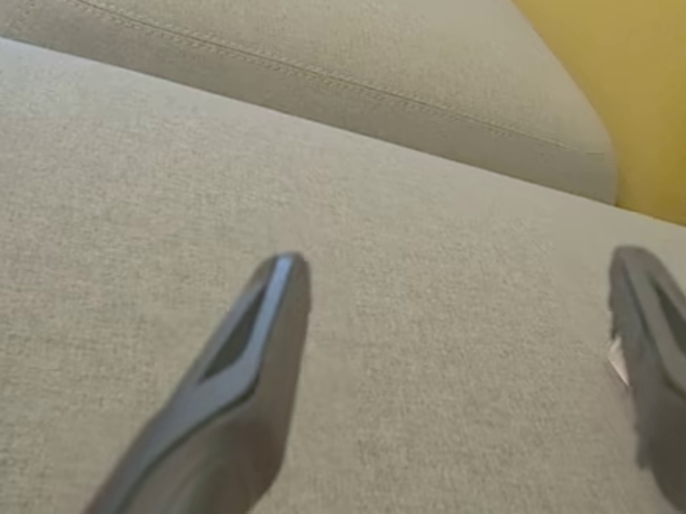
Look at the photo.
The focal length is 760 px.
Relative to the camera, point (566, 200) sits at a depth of 46cm.
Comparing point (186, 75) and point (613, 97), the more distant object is point (613, 97).
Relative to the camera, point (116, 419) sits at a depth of 22cm.
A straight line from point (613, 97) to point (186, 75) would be 48cm long.
